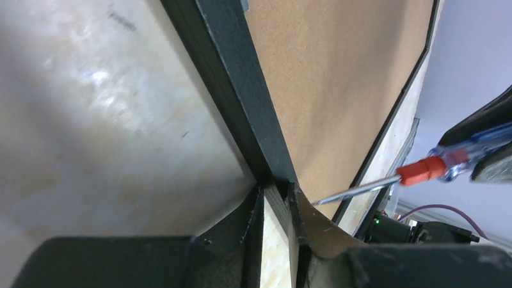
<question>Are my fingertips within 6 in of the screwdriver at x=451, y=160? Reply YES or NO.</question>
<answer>YES</answer>
